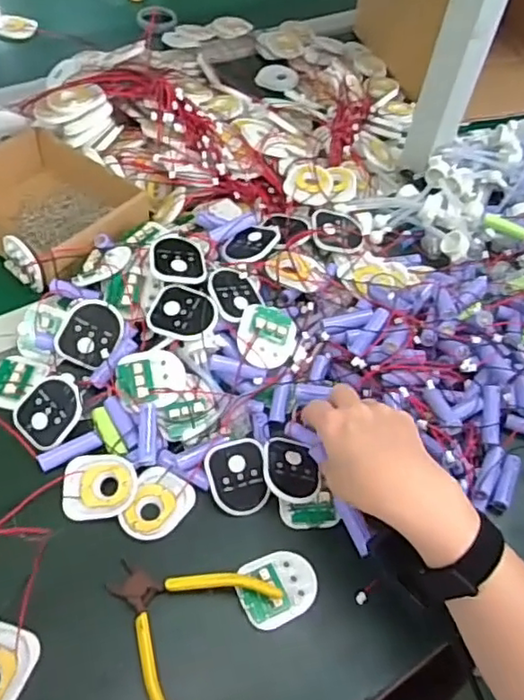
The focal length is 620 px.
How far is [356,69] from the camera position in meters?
0.861

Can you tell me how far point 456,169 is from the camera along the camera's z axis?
27.30 inches

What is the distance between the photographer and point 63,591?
445 mm

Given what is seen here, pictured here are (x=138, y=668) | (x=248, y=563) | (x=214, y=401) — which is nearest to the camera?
(x=138, y=668)

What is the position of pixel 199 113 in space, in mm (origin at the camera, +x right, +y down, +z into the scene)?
(-66, -250, 673)

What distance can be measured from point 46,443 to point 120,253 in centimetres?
18.9

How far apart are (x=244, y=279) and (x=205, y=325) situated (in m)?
0.076

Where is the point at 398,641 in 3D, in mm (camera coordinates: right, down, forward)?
(97, 207, 434)

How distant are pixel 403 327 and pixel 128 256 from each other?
0.845 ft

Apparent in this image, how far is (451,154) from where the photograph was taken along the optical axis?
0.717 m

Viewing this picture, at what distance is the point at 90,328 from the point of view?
537 millimetres

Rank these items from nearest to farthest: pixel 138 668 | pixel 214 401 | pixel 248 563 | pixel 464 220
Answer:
pixel 138 668 < pixel 248 563 < pixel 214 401 < pixel 464 220

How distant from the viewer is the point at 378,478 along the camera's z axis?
40.5 cm

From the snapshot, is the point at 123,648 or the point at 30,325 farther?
the point at 30,325

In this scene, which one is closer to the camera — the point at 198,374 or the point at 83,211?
the point at 198,374

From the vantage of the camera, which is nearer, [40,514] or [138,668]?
[138,668]

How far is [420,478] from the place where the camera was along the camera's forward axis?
0.399 m

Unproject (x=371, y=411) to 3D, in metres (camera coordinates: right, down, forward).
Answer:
(0.077, 0.043, 0.435)

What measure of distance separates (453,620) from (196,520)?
20.0 centimetres

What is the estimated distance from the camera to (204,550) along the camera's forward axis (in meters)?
0.472

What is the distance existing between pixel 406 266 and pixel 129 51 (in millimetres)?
413

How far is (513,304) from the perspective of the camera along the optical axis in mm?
585

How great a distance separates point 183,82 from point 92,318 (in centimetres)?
36.9
